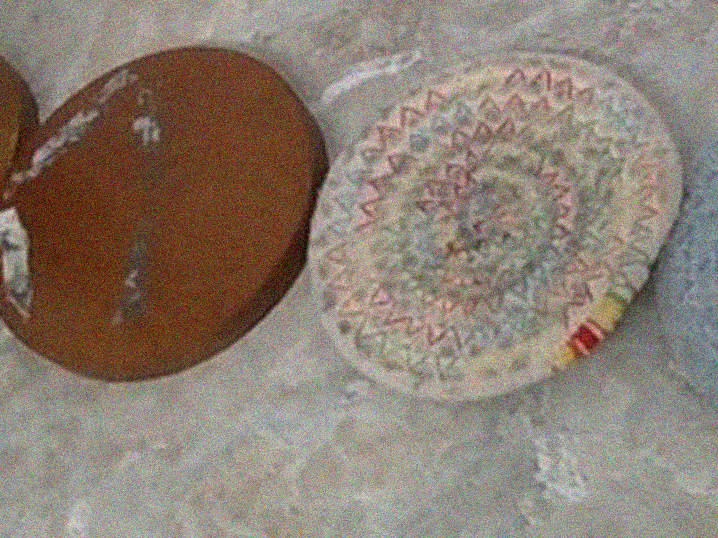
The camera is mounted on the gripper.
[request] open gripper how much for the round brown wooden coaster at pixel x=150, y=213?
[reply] Just about 0.108 m.
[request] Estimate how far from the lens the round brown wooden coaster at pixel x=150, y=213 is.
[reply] Depth: 0.347 m.
